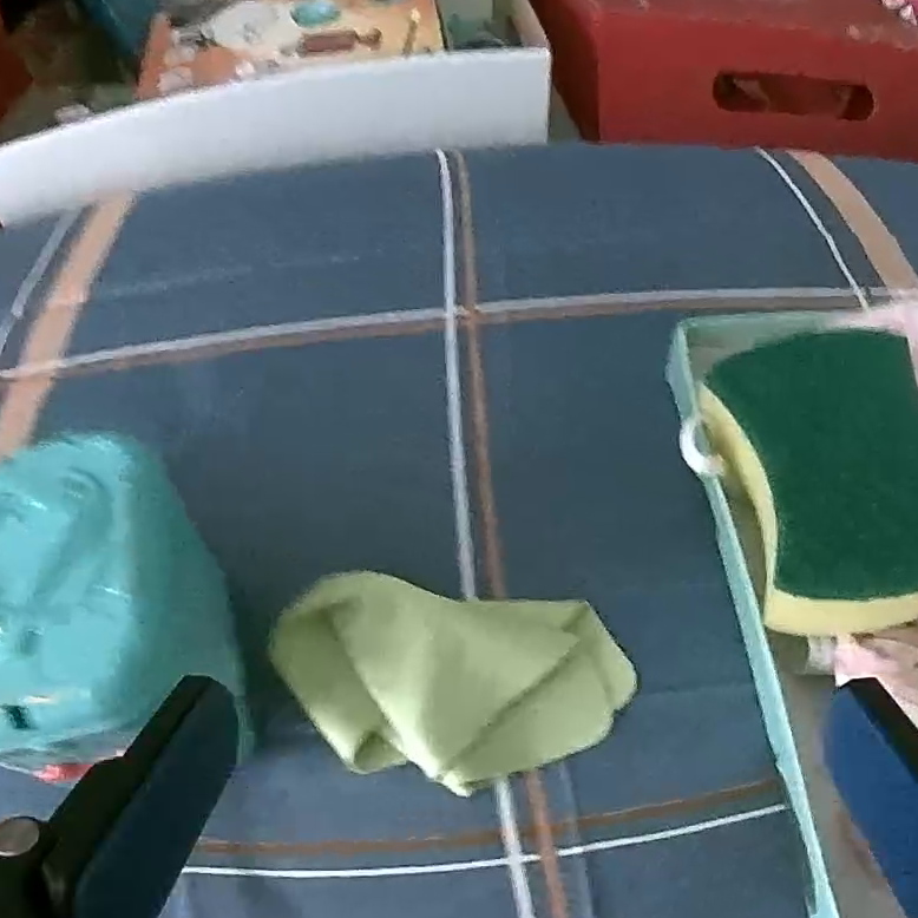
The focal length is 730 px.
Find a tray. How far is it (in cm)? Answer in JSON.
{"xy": [736, 520], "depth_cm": 21.9}
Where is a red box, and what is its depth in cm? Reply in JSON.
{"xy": [742, 48], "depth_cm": 45.1}
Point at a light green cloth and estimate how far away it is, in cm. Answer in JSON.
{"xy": [453, 674], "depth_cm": 19.9}
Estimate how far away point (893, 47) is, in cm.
45.7
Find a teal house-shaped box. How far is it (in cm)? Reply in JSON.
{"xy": [70, 591], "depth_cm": 14.1}
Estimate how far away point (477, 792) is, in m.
0.197
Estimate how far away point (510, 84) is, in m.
0.406
